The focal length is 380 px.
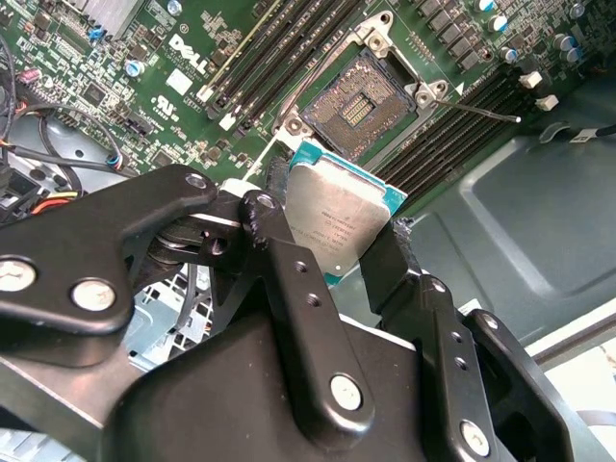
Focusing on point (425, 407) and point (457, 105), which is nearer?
point (425, 407)

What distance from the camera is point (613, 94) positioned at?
0.720 ft

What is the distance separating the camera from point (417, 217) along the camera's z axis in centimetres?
29.0

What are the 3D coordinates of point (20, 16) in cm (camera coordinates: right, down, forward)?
(-17.0, -12.6, 22.4)

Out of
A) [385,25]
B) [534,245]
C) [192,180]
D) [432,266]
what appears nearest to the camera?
[192,180]

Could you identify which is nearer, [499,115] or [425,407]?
[425,407]

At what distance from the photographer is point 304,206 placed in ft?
0.46

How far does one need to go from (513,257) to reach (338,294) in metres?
0.14

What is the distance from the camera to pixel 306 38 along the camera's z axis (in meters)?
0.23

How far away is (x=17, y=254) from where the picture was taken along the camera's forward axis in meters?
0.06

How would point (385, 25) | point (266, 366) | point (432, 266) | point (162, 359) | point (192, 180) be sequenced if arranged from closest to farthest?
point (266, 366), point (192, 180), point (385, 25), point (432, 266), point (162, 359)

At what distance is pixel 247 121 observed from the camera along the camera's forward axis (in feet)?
0.82

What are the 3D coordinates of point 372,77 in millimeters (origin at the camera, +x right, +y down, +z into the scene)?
(41, -95, 239)

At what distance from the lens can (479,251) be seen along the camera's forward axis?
224 mm

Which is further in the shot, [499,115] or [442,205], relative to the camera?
[442,205]

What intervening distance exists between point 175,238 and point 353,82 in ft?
0.59

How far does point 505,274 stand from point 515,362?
11.5cm

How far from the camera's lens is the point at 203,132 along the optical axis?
26.1 centimetres

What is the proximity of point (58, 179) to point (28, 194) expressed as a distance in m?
0.02

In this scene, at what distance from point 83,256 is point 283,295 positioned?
0.04m

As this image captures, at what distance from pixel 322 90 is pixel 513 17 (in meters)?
0.12

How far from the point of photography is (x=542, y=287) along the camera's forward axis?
18.2 centimetres

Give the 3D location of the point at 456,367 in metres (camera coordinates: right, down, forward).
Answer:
(0.033, 0.031, 0.084)
